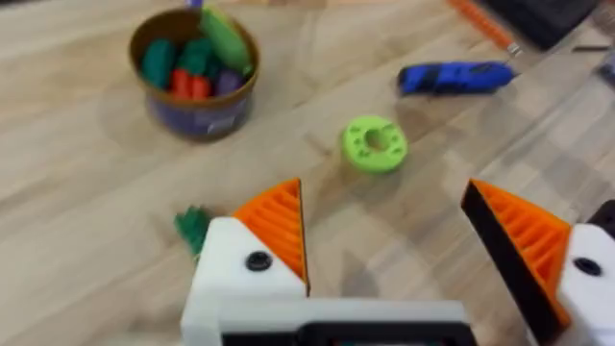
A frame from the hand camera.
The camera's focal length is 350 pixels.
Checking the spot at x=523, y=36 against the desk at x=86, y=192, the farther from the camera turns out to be the spot at x=523, y=36.
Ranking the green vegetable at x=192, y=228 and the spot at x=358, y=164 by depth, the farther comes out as the spot at x=358, y=164.
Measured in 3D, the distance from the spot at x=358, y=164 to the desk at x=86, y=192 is 32cm.
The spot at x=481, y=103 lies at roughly 59cm from the camera.
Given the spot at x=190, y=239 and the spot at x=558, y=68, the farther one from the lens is the spot at x=558, y=68.
